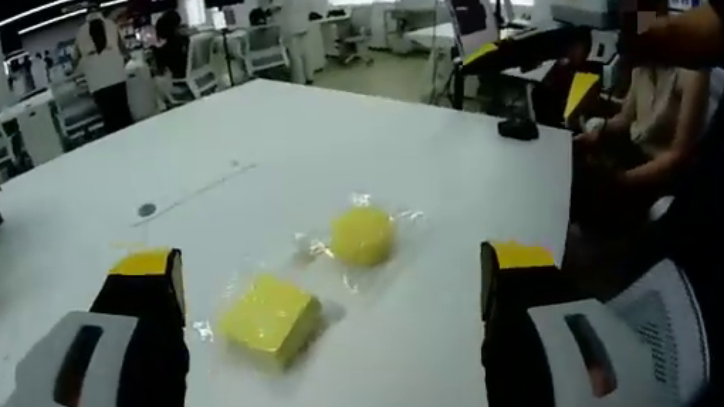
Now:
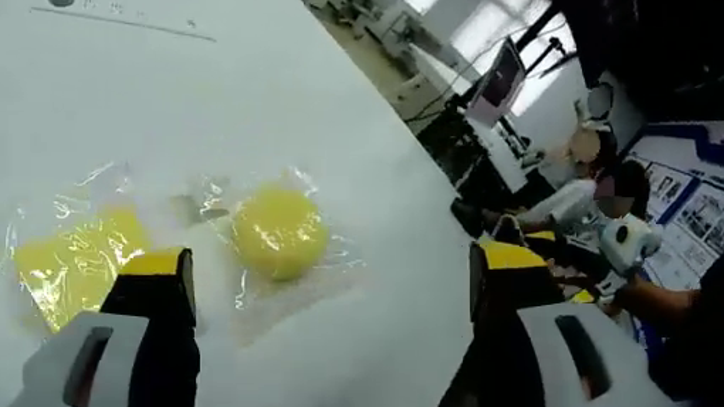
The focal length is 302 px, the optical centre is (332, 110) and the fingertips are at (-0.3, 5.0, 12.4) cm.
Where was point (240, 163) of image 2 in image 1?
[320, 213]
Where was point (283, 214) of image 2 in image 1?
[354, 223]
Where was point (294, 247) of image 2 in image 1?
[373, 238]
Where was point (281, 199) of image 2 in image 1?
[349, 215]
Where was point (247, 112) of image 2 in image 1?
[306, 185]
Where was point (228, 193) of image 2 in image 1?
[321, 236]
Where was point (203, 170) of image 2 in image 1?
[297, 231]
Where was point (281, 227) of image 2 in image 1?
[358, 232]
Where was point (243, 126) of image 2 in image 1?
[309, 194]
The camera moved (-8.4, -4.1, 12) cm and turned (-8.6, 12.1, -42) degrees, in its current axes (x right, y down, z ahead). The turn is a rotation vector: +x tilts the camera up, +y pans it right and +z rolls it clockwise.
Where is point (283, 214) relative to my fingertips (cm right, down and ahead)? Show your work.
In image 1: (354, 223)
Lens distortion: small
Corrected for the turn = (354, 223) rotated by (8.6, -12.1, 42) degrees = (231, 144)
Parallax in y = 144 - 214 = -70 px
Pixels from centre = 144 - 110 = 34 px
Depth = (focal length * move down - pixels from centre * move ahead) / parallax = (302 * (-4.1) - 34 * 12) / (-70) = (-1238.2 - 408) / (-70) = -1646.2 / (-70) = 23.5 cm
Right of the camera: about -4.0 cm
Down from the camera: about 8.6 cm
From the fingertips = (right, down, depth) - fingertips = (-4.0, 8.6, 23.5) - (-0.3, 5.0, 12.4) = (-3.7, 3.6, 11.1) cm
Would the fingertips close on that exact spot? no
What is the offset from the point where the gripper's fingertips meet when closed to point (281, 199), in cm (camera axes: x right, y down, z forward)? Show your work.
In image 1: (349, 215)
Lens distortion: small
Corrected for the turn = (349, 215) rotated by (8.6, -12.1, 42) degrees = (232, 135)
Parallax in y = 135 - 199 = -64 px
Pixels from centre = 135 - 110 = 25 px
Depth = (focal length * move down - pixels from centre * move ahead) / parallax = (302 * (-4.1) - 25 * 12) / (-64) = (-1238.2 - 300) / (-64) = -1538.2 / (-64) = 24.0 cm
Right of the camera: about -4.2 cm
Down from the camera: about 7.4 cm
From the fingertips = (right, down, depth) - fingertips = (-4.2, 7.4, 24.0) - (-0.3, 5.0, 12.4) = (-3.9, 2.4, 11.6) cm
Would the fingertips close on that exact spot? no
